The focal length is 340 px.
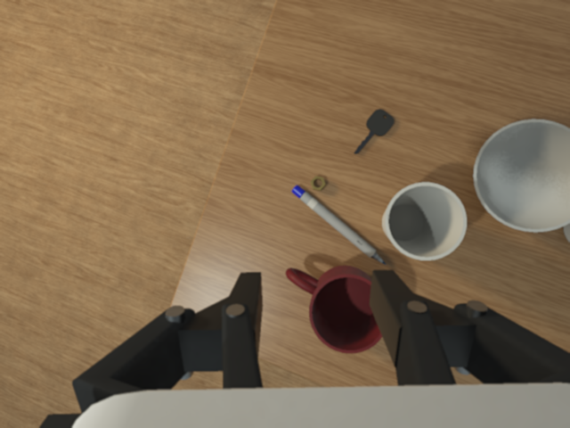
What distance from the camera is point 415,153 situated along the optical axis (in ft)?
1.30

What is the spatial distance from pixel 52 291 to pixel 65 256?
13.7cm

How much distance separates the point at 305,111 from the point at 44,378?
55.89 inches

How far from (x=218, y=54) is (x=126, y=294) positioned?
90.9cm

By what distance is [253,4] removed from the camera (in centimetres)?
117.4

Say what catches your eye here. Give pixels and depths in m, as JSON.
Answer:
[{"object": "key", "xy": [377, 126], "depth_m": 0.402}, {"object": "mug", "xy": [340, 308], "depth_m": 0.399}, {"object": "cup", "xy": [425, 221], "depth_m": 0.383}, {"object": "bowl", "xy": [526, 175], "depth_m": 0.376}, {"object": "marker", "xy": [337, 224], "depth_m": 0.396}, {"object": "nut", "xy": [316, 178], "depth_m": 0.405}]

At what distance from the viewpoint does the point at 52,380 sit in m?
1.23

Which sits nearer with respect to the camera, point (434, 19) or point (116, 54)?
point (434, 19)

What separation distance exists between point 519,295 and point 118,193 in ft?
4.01

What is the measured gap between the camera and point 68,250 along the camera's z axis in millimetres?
1240

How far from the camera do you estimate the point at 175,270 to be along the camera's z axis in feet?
3.86

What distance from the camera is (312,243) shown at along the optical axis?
16.18 inches

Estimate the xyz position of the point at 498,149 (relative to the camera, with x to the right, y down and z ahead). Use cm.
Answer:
(23.8, -7.2, 37.6)

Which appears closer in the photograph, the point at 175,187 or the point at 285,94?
the point at 285,94

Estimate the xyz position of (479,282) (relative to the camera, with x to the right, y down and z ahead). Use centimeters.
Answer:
(22.1, 7.7, 38.2)

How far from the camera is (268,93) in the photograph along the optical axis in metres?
0.43

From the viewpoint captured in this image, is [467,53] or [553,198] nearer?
[553,198]

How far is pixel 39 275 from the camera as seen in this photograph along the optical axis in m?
1.25
